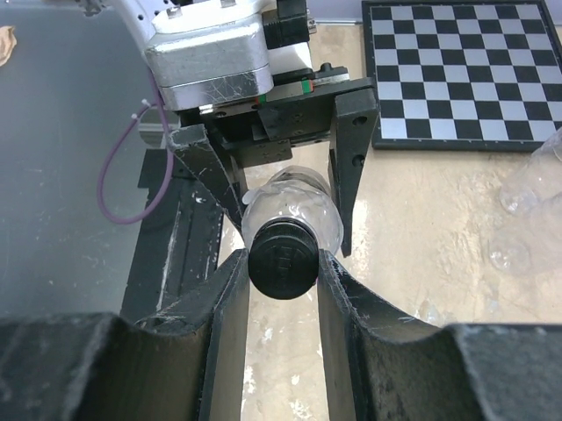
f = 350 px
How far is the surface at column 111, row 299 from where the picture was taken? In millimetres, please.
429 mm.
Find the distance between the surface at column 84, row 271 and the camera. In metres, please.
Estimated at 0.444 m.
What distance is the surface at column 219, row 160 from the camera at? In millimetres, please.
Somewhere near 192 mm.
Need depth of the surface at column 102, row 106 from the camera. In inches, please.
About 21.7 in from the camera.
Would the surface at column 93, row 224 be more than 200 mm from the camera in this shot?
yes
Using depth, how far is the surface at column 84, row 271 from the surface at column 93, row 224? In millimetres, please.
About 66 mm.
